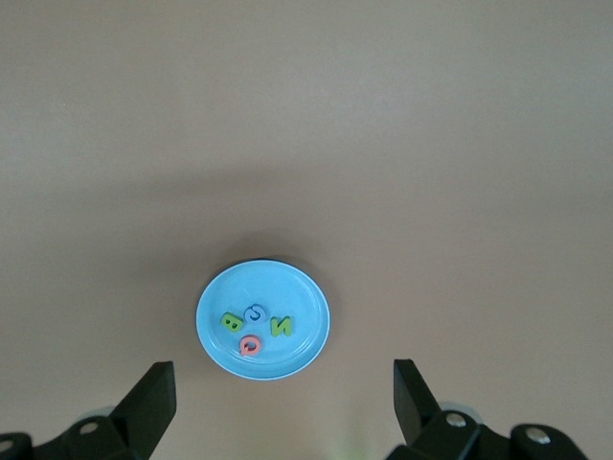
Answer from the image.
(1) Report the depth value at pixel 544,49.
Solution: 49.2 cm
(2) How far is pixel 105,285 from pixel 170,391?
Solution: 47.5 cm
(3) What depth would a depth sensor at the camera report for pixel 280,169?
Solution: 51.8 cm
